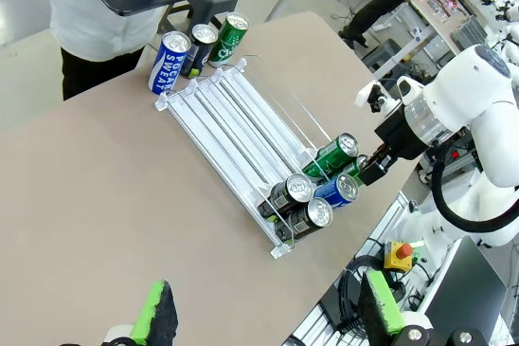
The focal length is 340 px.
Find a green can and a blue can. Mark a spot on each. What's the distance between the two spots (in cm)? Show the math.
Green can: at (341, 152), depth ≈ 61.9 cm
Blue can: at (339, 191), depth ≈ 57.4 cm
Difference in the image plane ≈ 7.6 cm
Depth difference = 61.9 - 57.4 = 4.5 cm
Distance = sqrt(difference in the image plane^2 + depth difference^2) = sqrt(7.6^2 + 4.5^2) = 8.8 cm
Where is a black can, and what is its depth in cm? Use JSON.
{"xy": [291, 193], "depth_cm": 54.6}
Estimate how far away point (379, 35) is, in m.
2.853
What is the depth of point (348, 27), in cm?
251.3
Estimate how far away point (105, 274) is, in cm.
50.1
